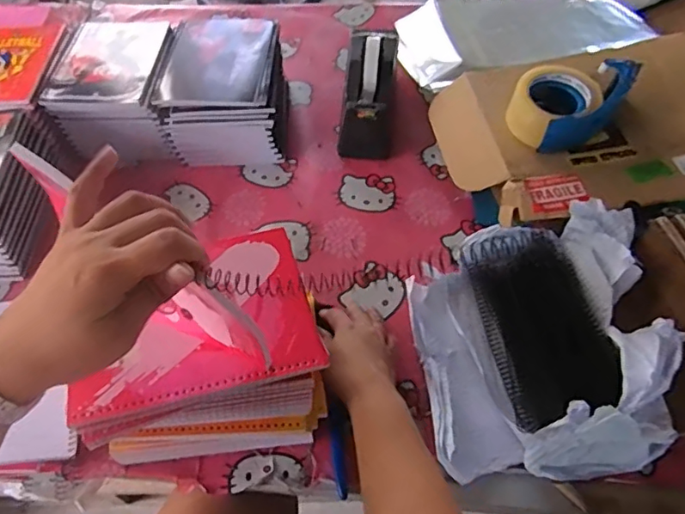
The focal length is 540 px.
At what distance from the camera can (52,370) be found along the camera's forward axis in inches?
11.11

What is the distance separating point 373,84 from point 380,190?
0.508 feet

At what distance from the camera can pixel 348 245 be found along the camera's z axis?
28.78 inches

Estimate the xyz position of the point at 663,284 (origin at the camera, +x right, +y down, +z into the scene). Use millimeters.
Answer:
(334, 29, 599)

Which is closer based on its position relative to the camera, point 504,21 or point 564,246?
point 564,246

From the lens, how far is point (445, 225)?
29.72 inches

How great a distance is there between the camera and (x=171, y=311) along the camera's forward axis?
0.435 m

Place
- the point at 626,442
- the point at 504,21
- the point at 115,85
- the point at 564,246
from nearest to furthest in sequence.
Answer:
the point at 626,442, the point at 564,246, the point at 115,85, the point at 504,21

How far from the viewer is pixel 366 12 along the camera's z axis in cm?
104.4

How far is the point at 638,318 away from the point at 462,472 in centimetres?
25.3

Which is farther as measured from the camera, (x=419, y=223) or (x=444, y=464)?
(x=419, y=223)

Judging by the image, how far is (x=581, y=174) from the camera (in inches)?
28.22

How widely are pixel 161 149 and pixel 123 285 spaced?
56.8cm

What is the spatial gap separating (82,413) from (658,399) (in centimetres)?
50.8

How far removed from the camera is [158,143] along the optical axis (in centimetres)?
78.6

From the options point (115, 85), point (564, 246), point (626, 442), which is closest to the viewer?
point (626, 442)

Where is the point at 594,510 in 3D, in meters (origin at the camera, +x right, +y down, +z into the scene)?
(0.244, 0.248, 0.549)

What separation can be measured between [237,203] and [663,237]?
0.519 meters

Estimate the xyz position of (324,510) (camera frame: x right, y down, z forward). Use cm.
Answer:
(-4.2, 56.6, 120.5)

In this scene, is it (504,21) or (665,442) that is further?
(504,21)

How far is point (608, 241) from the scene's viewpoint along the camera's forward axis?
60.5 centimetres

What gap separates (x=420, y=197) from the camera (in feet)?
2.570

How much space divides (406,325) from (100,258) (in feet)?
1.453
